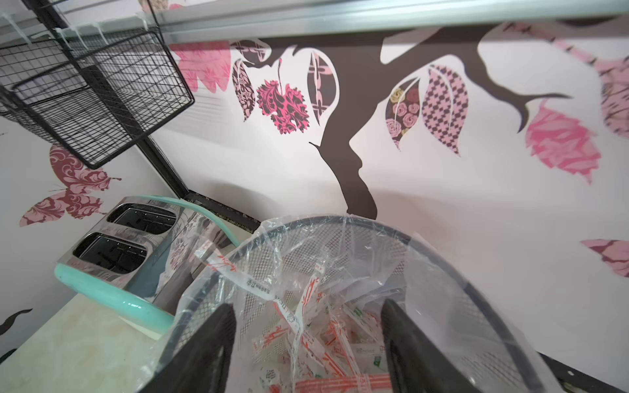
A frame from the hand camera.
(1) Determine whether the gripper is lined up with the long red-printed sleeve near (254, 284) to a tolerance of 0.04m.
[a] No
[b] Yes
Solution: [a]
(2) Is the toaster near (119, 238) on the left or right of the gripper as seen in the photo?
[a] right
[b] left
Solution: [b]
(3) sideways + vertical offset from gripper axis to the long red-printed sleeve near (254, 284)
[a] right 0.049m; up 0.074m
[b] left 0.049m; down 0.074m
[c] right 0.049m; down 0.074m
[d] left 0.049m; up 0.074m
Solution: [b]
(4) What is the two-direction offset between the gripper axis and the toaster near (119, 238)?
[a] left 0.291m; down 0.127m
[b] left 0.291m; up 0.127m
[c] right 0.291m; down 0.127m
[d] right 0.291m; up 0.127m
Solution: [a]
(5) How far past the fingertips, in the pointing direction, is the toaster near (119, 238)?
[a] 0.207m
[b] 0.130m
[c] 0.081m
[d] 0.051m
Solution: [a]
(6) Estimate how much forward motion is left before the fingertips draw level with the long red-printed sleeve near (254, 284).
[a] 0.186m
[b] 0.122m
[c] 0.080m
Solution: [c]
